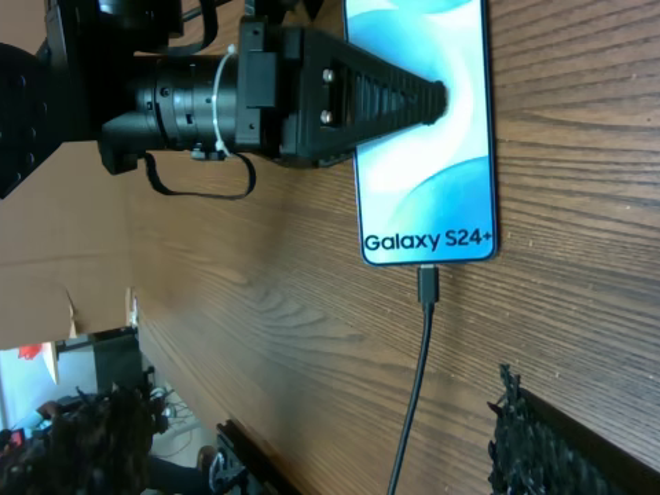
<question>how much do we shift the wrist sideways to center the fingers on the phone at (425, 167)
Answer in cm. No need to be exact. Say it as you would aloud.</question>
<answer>Right by five centimetres</answer>
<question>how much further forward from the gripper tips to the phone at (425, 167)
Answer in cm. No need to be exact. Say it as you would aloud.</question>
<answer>Eighteen centimetres</answer>
